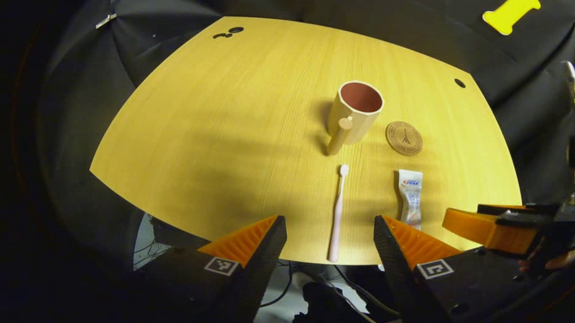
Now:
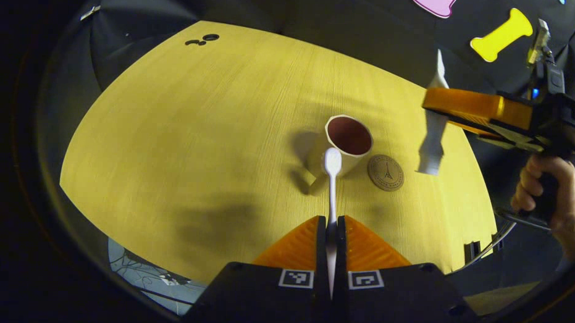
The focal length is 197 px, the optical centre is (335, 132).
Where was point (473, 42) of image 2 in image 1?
[485, 16]
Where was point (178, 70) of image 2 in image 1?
[209, 60]
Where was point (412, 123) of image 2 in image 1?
[431, 93]
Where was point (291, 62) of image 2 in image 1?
[312, 45]
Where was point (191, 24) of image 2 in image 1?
[215, 20]
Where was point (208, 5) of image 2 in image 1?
[227, 2]
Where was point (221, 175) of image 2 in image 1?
[250, 139]
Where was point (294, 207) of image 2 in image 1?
[315, 167]
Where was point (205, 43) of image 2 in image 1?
[232, 35]
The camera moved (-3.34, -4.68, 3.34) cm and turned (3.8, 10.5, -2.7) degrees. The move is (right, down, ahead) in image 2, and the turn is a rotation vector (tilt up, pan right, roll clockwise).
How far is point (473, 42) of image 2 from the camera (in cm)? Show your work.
In image 1: (485, 16)
Lens distortion: too large to triangulate
Depth ≈ 52.0 cm
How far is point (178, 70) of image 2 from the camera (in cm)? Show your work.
In image 1: (209, 60)
Lens distortion: too large to triangulate
Depth ≈ 32.7 cm
